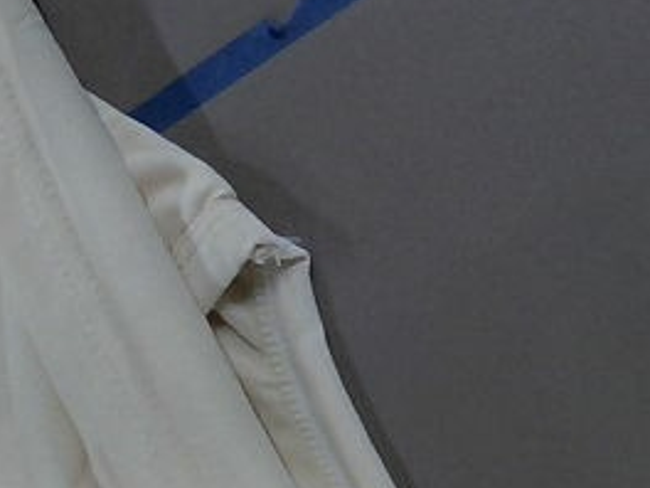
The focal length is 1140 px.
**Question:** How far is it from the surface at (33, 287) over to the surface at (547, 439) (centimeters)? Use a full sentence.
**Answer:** The surface at (33, 287) and the surface at (547, 439) sit about 13.9 centimetres from each other.

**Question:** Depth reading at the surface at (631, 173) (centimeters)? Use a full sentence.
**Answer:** Relative to the camera, the surface at (631, 173) sits at a depth of 27.6 centimetres.

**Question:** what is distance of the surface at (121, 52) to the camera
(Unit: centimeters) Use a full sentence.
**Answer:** The range from the camera to the surface at (121, 52) is 31.8 centimetres.

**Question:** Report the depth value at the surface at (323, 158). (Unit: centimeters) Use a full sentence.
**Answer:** In this image, the depth of the surface at (323, 158) is roughly 30.0 centimetres.

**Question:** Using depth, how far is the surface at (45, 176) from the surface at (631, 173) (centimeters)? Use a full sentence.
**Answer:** The real-world distance between the surface at (45, 176) and the surface at (631, 173) is approximately 14.8 centimetres.

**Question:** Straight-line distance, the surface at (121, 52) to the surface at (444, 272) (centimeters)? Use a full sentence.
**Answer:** The straight-line distance between the surface at (121, 52) and the surface at (444, 272) is 10.9 centimetres.

